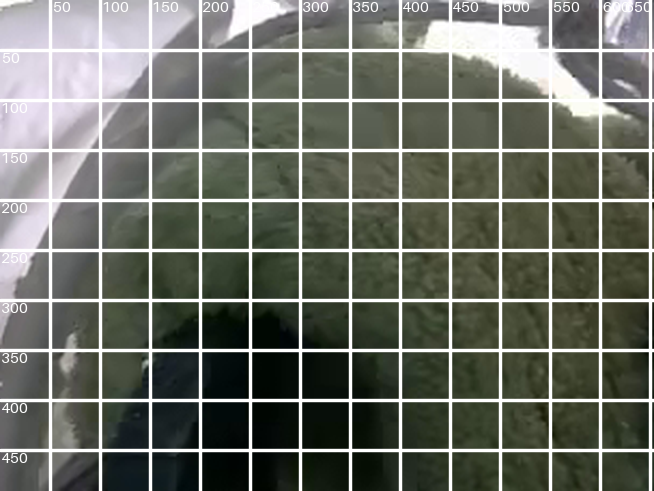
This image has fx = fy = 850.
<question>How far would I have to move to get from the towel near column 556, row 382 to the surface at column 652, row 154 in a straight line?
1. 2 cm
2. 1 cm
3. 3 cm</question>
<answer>3.</answer>
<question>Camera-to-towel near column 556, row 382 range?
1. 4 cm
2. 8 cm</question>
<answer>2.</answer>
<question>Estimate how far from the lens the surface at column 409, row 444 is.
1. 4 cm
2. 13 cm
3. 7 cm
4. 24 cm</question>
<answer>3.</answer>
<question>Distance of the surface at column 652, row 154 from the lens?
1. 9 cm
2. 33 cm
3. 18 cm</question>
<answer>1.</answer>
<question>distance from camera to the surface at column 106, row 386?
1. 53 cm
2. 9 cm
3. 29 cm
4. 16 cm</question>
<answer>2.</answer>
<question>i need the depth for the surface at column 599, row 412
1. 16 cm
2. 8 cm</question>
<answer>2.</answer>
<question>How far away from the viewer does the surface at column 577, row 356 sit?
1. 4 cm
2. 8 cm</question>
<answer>2.</answer>
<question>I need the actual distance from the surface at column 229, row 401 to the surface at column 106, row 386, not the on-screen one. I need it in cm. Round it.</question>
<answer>2 cm.</answer>
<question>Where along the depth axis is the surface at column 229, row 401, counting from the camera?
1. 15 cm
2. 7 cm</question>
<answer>2.</answer>
